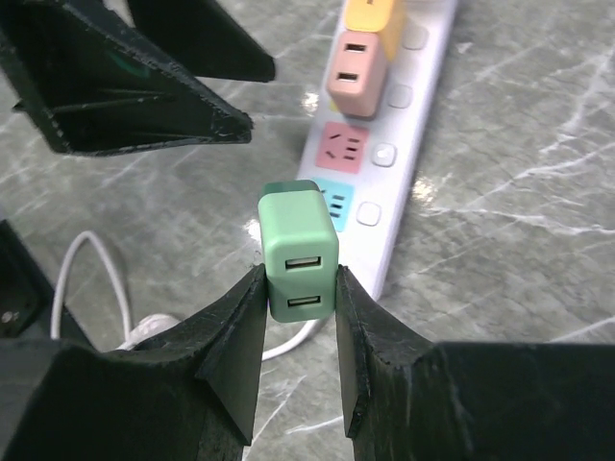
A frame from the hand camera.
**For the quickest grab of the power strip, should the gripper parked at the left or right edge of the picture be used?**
right

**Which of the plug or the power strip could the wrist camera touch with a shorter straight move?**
the plug

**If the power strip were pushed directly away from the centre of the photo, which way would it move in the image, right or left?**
right

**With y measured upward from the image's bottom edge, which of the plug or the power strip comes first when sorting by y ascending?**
the plug

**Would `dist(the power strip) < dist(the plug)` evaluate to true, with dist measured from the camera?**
no

